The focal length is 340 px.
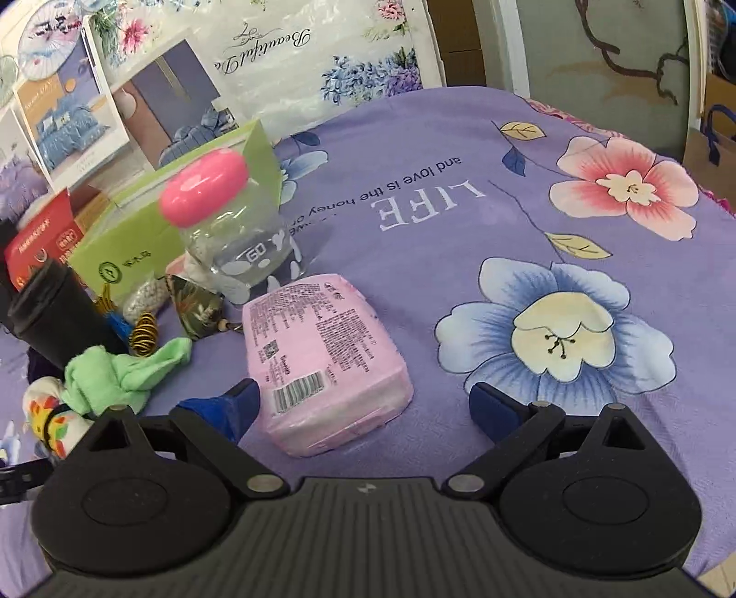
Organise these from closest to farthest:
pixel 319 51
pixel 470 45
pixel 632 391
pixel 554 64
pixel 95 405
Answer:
pixel 632 391, pixel 95 405, pixel 319 51, pixel 554 64, pixel 470 45

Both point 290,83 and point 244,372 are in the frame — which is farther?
point 290,83

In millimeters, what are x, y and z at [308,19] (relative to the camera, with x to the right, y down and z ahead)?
(-89, -421, 381)

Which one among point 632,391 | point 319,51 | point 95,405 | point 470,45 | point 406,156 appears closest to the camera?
point 632,391

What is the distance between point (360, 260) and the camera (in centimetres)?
27.0

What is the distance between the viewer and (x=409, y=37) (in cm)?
43.0

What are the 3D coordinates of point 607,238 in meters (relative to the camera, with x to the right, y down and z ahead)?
(0.184, -0.047, 0.213)

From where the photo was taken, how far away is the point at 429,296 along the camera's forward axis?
22.2 cm

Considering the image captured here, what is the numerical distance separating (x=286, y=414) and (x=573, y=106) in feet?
2.536

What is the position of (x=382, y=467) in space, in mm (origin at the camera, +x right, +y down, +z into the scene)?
(7, 78, 147)

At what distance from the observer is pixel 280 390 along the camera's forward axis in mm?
150

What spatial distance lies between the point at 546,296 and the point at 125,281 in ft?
1.469

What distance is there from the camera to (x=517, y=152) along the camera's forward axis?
1.086 feet

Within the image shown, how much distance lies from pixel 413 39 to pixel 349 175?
29.5 centimetres

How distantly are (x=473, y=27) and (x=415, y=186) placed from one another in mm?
1380

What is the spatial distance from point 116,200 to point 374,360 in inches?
20.39

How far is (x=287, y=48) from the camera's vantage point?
40.7cm

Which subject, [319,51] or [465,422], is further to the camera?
[319,51]

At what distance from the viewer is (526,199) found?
0.907 ft

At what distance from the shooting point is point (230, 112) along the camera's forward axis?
44.0 centimetres

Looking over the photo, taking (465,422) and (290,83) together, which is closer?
(465,422)

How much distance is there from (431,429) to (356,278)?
13.4 centimetres

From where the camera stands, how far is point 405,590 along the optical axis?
33mm
